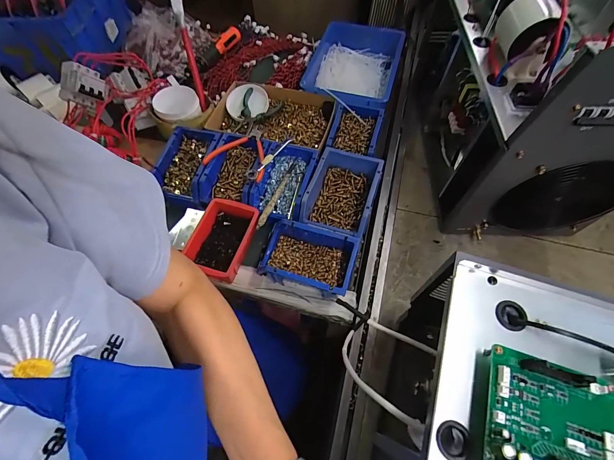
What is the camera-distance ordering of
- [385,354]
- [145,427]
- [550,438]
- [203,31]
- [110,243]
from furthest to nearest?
[203,31]
[385,354]
[550,438]
[110,243]
[145,427]

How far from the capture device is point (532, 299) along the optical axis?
0.33 m

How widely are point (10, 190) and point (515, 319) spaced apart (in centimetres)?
40.2

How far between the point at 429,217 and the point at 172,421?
58.8 cm

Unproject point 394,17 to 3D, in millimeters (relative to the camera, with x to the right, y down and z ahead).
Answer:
(291, -709, 1030)

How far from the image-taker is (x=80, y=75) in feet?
2.14

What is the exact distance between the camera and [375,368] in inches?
20.22

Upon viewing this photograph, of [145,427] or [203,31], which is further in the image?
[203,31]

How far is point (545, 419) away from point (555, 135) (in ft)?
1.08

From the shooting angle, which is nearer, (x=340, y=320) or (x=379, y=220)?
(x=340, y=320)

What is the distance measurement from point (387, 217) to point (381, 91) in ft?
1.05

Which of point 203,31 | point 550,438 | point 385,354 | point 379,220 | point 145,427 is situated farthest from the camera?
point 203,31

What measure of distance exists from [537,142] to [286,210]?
0.41 m

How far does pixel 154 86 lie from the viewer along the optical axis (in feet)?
2.39

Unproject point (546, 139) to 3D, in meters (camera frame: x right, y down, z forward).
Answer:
(0.307, -0.116, 0.397)

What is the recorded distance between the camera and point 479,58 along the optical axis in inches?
20.90

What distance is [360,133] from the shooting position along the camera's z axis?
26.74 inches

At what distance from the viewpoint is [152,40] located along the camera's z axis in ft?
2.72

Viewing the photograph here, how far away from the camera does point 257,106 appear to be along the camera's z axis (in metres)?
0.75

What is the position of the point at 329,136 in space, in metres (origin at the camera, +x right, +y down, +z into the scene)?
(0.048, -0.197, 0.653)

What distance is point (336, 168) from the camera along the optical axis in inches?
25.36

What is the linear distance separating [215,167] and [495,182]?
505mm
